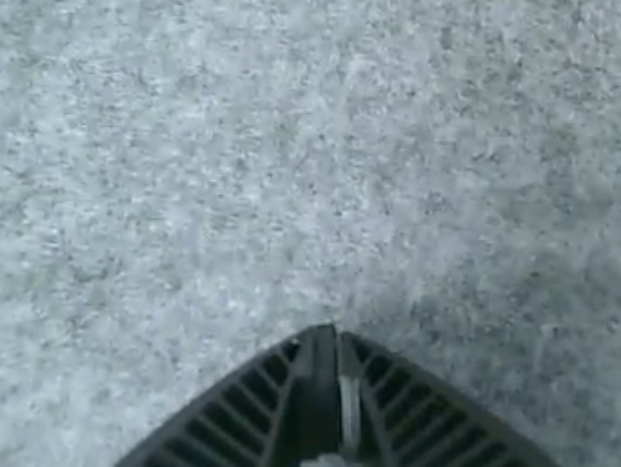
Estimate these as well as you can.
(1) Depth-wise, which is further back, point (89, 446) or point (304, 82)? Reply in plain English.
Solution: point (304, 82)
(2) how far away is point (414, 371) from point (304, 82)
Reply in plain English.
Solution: Looks like 0.096 m.
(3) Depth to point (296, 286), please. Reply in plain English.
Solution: Approximately 0.175 m.
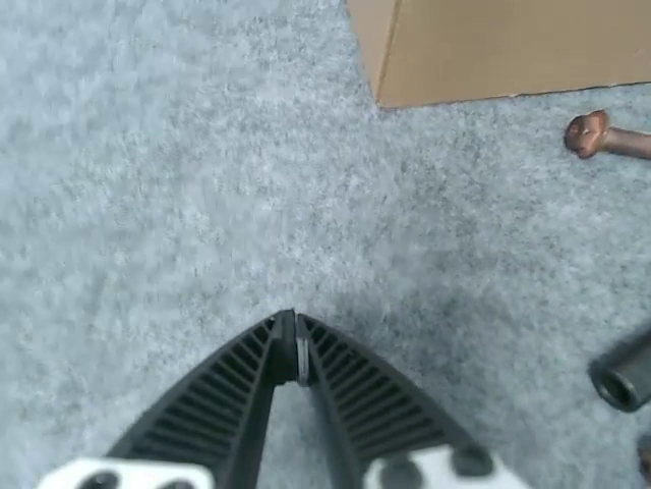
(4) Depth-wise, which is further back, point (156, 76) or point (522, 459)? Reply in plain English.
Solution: point (156, 76)
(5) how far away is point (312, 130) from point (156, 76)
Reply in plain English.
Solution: Looks like 0.079 m.
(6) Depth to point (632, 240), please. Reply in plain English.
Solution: Approximately 0.194 m.
